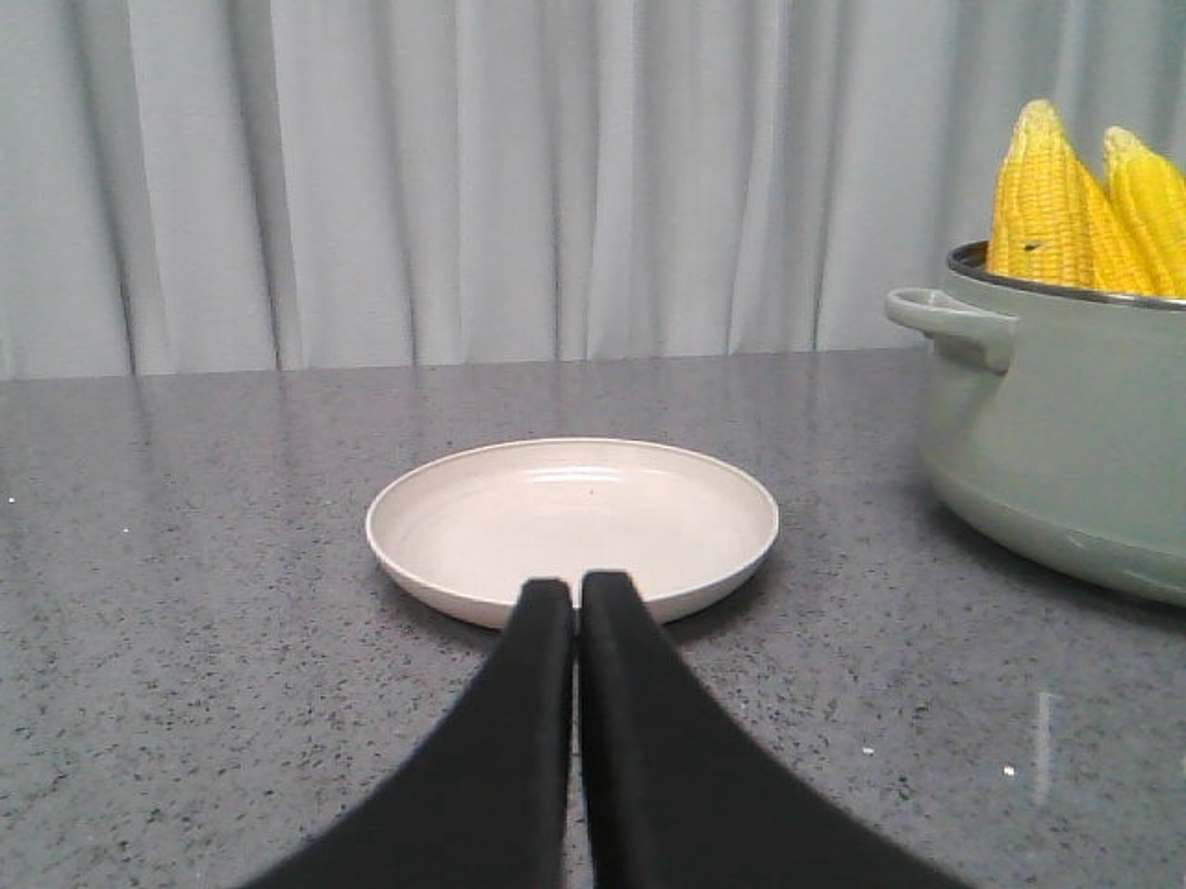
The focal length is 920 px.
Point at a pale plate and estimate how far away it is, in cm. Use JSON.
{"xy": [475, 523], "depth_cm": 47.2}
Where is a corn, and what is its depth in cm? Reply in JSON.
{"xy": [1040, 241], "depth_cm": 45.1}
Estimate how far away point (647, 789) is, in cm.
7.1
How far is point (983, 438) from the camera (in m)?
0.42
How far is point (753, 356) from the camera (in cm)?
84.4
